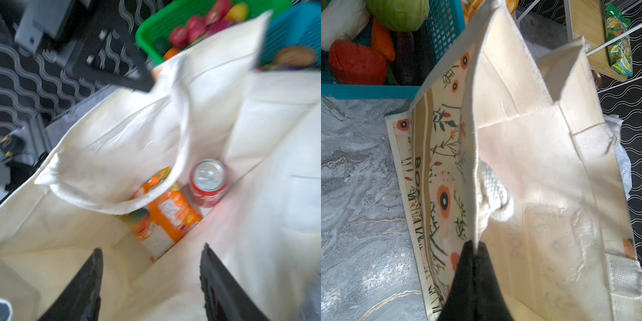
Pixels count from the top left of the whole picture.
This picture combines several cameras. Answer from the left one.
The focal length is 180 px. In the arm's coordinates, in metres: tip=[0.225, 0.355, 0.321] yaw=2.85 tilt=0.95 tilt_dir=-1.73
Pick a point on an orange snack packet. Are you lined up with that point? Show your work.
Orange snack packet: pixel (165, 220)
Where the gripper would land, going straight down: (176, 253)
Gap right in the image ≈ -0.017 m
Gap up in the image ≈ 0.054 m
Image right, in the arm's axes = (cos(yaw), sin(yaw)) = (cos(2.85), sin(2.85)) = (-0.958, 0.287)
Image up, in the arm's axes = (-sin(yaw), cos(yaw)) = (-0.287, -0.958)
Move = gap right × image right + gap up × image up = -0.017 × (-0.958, 0.287) + 0.054 × (-0.287, -0.958) = (0.001, -0.057) m
Target = tip + move = (0.225, 0.355) + (0.001, -0.057) = (0.226, 0.298) m
Length of the move = √(0.001² + (-0.057)²) = 0.057 m
Lined up (within 0.02 m)? 0.057 ≥ 0.02, so no
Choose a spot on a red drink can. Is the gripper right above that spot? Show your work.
Red drink can: pixel (208, 182)
Where the gripper would land, going straight down: (176, 253)
Gap right in the image ≈ 0.064 m
Gap up in the image ≈ 0.100 m
Image right, in the arm's axes = (cos(yaw), sin(yaw)) = (cos(2.85), sin(2.85)) = (-0.958, 0.287)
Image up, in the arm's axes = (-sin(yaw), cos(yaw)) = (-0.287, -0.958)
Move = gap right × image right + gap up × image up = 0.064 × (-0.958, 0.287) + 0.100 × (-0.287, -0.958) = (-0.090, -0.077) m
Target = tip + move = (0.225, 0.355) + (-0.090, -0.077) = (0.135, 0.278) m
Length of the move = √((-0.090)² + (-0.077)²) = 0.118 m
Lined up (within 0.02 m)? 0.118 ≥ 0.02, so no
